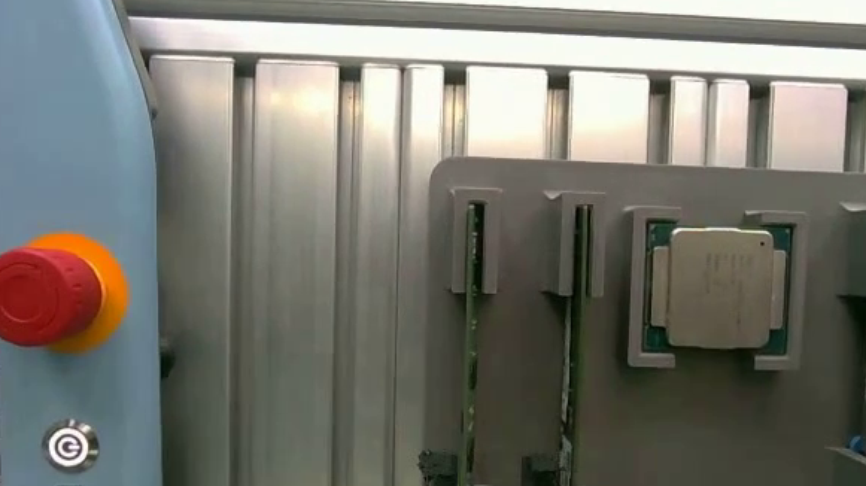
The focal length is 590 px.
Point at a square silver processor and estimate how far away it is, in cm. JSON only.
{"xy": [720, 266], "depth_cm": 20.9}
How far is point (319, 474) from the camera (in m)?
0.228
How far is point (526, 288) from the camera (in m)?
0.221
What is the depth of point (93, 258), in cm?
17.8
